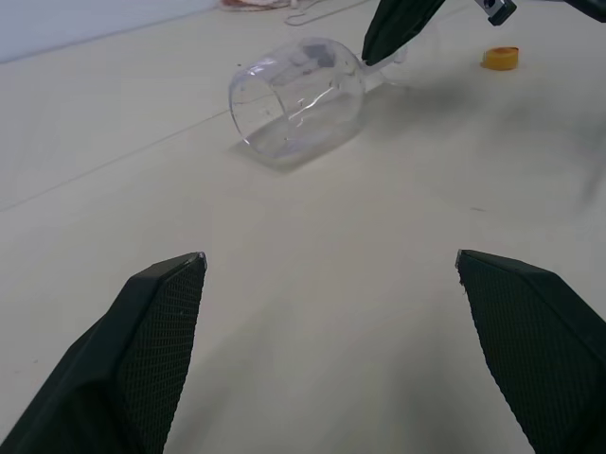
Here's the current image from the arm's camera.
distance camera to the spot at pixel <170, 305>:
7.7 centimetres.
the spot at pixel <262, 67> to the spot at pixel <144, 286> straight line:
23.7 centimetres.
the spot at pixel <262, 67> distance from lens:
27.2 centimetres.
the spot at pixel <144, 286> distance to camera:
7.4 centimetres.
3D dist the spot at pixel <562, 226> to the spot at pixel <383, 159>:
11.1 centimetres.
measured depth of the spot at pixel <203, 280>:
10.1 centimetres.
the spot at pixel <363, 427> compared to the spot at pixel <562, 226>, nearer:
The spot at pixel <363, 427>.
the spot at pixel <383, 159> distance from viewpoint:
25.4 centimetres.
